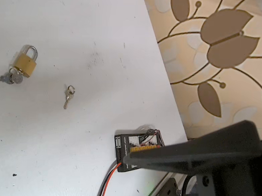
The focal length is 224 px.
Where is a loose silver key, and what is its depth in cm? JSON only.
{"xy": [68, 96], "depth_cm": 38.1}
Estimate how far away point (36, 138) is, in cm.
32.4
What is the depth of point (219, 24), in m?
0.629
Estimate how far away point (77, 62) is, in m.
0.414
